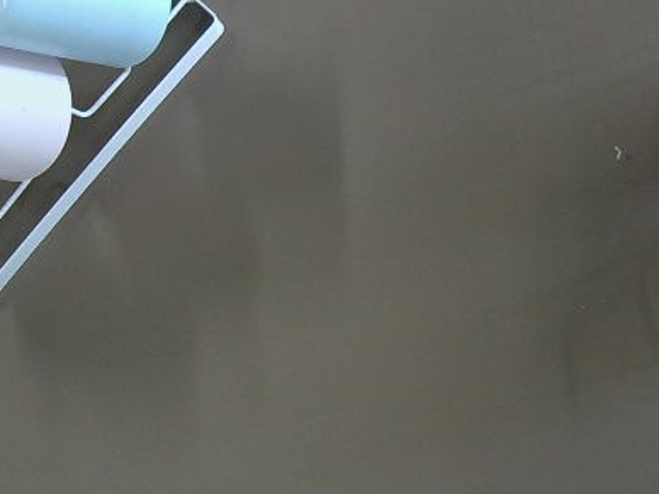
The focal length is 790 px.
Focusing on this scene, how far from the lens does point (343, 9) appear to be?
0.480 m

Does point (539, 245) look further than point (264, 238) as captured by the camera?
No

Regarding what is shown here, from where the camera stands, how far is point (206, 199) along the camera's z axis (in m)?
0.480

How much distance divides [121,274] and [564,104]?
28.0cm

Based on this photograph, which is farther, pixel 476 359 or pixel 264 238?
pixel 264 238

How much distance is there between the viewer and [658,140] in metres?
0.437

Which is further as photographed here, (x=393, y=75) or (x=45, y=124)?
(x=393, y=75)

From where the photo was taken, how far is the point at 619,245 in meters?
0.433

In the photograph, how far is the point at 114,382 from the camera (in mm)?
474

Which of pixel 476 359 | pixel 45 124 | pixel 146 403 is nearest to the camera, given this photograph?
pixel 45 124

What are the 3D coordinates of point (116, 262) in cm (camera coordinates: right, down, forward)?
(-12.9, 0.9, 48.4)

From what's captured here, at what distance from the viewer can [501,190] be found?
0.448 metres

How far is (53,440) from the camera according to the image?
18.74 inches

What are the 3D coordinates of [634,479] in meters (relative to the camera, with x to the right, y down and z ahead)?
(0.163, 0.124, 0.415)

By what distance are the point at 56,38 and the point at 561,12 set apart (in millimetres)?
277

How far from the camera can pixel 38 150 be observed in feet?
1.298

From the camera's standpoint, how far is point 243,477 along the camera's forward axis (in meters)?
0.453

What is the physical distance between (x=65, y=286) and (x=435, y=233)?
227mm

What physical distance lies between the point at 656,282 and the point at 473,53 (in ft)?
0.549

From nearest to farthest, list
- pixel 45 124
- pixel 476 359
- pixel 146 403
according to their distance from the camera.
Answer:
pixel 45 124
pixel 476 359
pixel 146 403

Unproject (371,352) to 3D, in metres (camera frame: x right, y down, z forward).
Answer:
(0.024, 0.060, 0.449)

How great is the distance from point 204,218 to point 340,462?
16.4 cm
